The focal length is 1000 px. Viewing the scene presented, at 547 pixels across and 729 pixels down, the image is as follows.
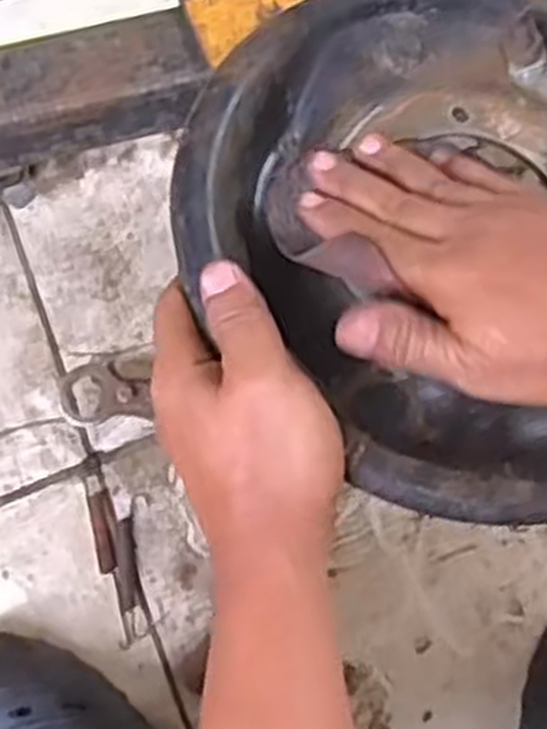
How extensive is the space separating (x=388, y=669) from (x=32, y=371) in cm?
33.1

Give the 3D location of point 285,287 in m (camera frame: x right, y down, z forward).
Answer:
(0.006, -0.035, 0.450)

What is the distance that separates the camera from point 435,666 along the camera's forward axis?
2.310 feet

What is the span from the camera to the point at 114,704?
0.67 metres

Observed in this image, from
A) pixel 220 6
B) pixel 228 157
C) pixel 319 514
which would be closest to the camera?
pixel 319 514

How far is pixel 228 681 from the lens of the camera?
1.137 ft

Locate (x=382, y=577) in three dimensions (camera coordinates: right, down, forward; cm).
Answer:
(7.6, 14.5, 71.5)

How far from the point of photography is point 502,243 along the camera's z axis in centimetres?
38.1

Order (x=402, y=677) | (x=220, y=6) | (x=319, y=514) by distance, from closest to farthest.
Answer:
1. (x=319, y=514)
2. (x=220, y=6)
3. (x=402, y=677)

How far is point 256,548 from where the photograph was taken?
1.193 feet

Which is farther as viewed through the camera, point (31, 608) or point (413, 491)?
point (31, 608)

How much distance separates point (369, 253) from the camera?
1.364 ft

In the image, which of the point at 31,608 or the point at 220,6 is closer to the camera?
the point at 220,6

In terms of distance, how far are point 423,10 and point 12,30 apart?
0.45 metres

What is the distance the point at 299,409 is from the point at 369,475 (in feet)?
0.14

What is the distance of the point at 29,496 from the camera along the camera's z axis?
74.0cm

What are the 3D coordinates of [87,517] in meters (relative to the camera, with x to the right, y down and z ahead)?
(-0.131, 0.105, 0.734)

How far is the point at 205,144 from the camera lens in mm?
439

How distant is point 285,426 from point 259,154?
0.15 meters

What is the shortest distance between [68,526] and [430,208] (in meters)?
0.41

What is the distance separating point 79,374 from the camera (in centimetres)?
75.4

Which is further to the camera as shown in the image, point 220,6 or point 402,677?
point 402,677

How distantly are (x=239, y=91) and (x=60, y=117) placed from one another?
0.741ft
